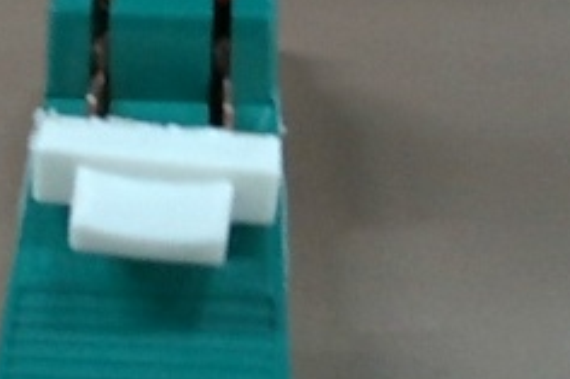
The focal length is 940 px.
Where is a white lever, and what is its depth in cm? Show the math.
Pixel: (158, 191)
Edge pixels: (68, 209), (229, 225)
Span in pixels = sqrt((229 - 68)**2 + (225 - 209)**2) = 162 px
Physical span ~ 2.3 cm
Distance = focal length * physical span / span in pixels = 940 * 2.3 / 162 = 13.3 cm
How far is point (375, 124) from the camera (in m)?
0.211
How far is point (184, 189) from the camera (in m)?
0.140
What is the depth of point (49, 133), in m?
0.144
